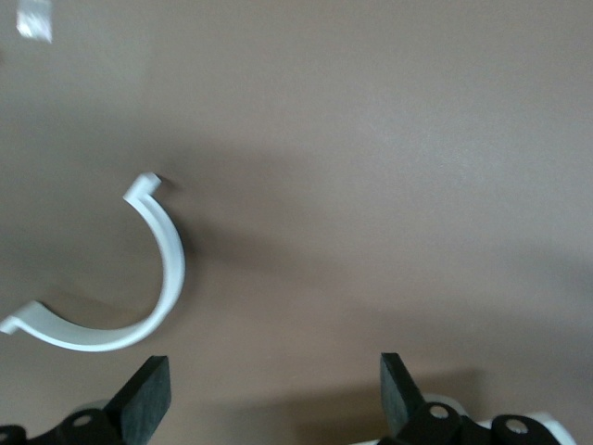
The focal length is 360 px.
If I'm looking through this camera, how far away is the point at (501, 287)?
It's about 32.8 cm away.
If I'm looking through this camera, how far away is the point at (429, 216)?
It's about 31.3 cm away.
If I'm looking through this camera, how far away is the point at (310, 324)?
It's about 33.6 cm away.
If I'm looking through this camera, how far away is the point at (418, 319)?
It's about 33.4 cm away.
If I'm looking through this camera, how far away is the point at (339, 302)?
It's about 33.1 cm away.
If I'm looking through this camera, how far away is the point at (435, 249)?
It's about 32.0 cm away.
